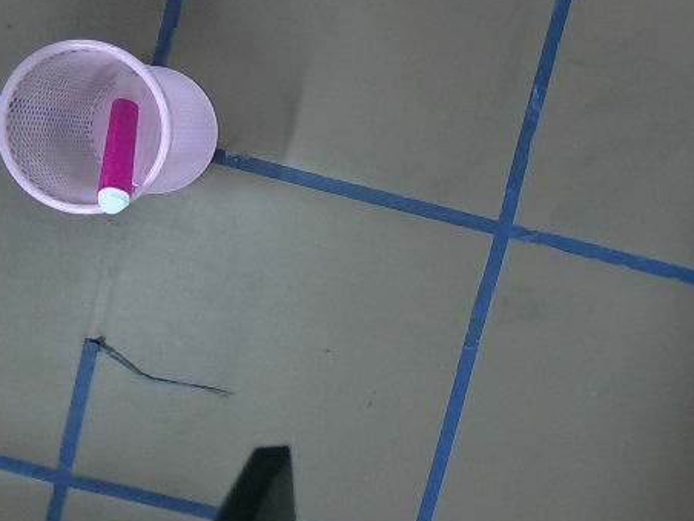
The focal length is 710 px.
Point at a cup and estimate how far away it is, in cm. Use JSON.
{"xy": [82, 123], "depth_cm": 44.9}
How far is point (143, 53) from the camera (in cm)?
46.6
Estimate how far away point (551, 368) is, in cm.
49.2
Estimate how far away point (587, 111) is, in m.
0.479
